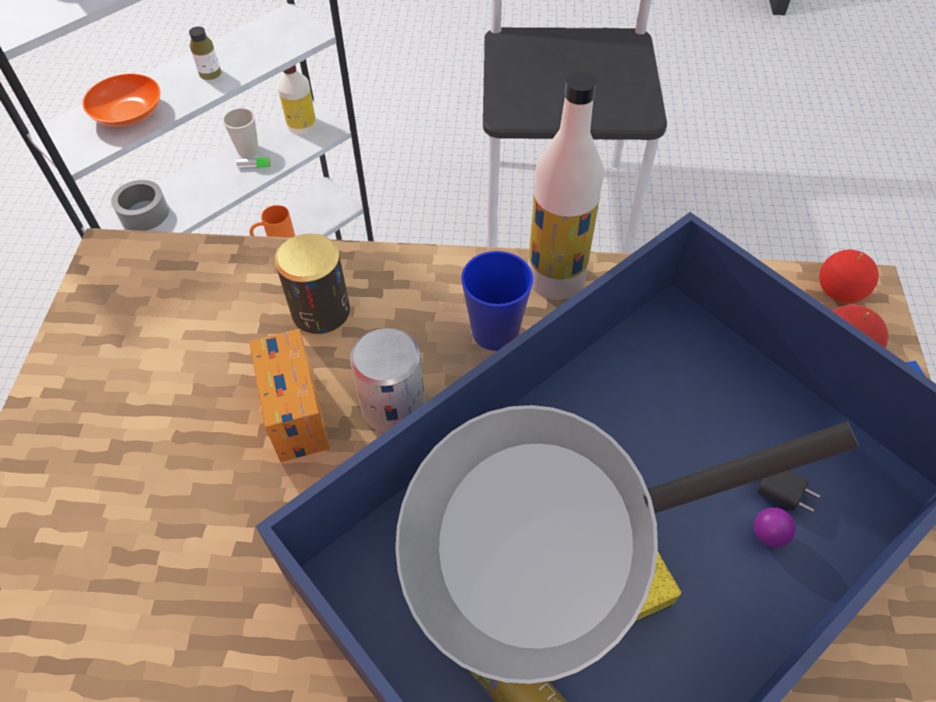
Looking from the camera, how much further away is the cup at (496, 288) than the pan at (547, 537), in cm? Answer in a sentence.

That's about 23.4 cm.

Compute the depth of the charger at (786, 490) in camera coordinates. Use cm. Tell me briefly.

Roughly 84.1 cm.

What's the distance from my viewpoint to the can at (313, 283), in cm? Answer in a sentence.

It's roughly 90.9 cm from the lens.

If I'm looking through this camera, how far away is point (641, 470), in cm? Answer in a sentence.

It's about 87.9 cm away.

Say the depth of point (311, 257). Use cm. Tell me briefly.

91.9 cm, roughly.

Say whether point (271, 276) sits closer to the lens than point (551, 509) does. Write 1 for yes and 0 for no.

0

